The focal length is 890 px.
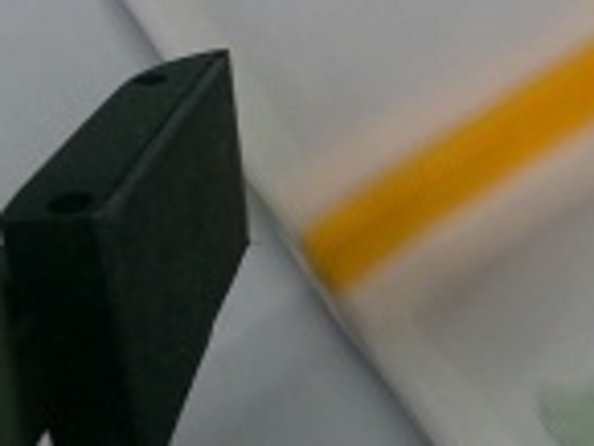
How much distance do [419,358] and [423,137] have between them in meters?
0.039

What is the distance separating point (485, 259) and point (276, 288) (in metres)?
0.034

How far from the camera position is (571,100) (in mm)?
152

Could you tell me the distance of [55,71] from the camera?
166mm

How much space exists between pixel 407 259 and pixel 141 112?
0.063 meters

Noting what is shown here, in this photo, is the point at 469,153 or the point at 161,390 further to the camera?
the point at 469,153

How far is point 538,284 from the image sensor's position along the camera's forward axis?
0.139 meters

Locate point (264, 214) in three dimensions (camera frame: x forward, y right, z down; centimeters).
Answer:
(15.3, -0.5, -0.2)

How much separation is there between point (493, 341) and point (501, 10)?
6.3cm

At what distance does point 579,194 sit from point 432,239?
0.026m

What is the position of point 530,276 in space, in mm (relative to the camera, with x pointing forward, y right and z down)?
(139, 37, 9)

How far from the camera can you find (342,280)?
0.479 ft

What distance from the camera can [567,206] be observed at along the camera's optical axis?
143mm

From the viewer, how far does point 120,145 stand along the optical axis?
8.8cm

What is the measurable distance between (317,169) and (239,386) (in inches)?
1.48

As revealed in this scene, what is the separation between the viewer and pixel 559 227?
0.464ft

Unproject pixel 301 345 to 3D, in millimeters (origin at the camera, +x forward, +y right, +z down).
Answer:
(143, 1, 19)

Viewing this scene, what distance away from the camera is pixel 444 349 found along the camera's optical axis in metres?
0.138

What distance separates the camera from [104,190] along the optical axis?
0.266 feet
